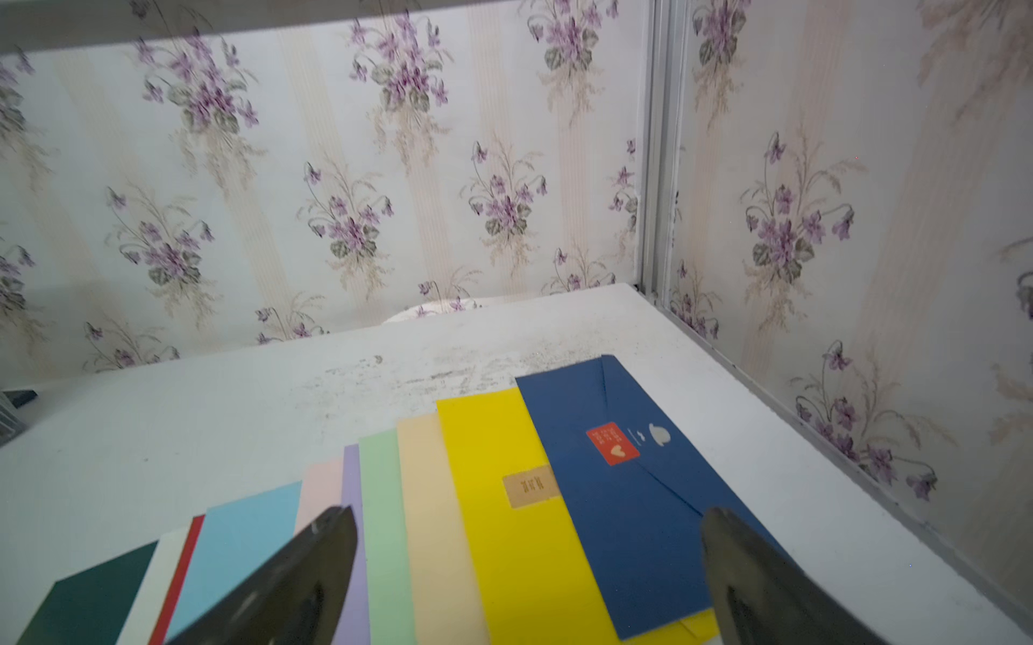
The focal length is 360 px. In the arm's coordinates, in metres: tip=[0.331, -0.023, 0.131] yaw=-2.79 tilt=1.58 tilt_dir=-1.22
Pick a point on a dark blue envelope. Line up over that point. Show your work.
Dark blue envelope: at (640, 502)
Where the gripper would land: below the image
Error right in the image: about 0.066 m
Error up in the image: about 0.104 m
Image right, in the arm's axes = (cos(yaw), sin(yaw)) = (cos(-2.79), sin(-2.79)) = (-0.939, -0.344)
Image up, in the arm's axes = (-sin(yaw), cos(yaw)) = (0.344, -0.939)
Move = error right * image right + error up * image up = 0.066 * (-0.939, -0.344) + 0.104 * (0.344, -0.939) = (-0.026, -0.120) m
New position = tip + move = (0.331, -0.023) + (-0.026, -0.120) = (0.305, -0.143) m
Length of the move = sqrt((-0.026)^2 + (-0.120)^2) = 0.123 m
Lined up before the move (within 0.02 m)? 0.123 >= 0.02, so no
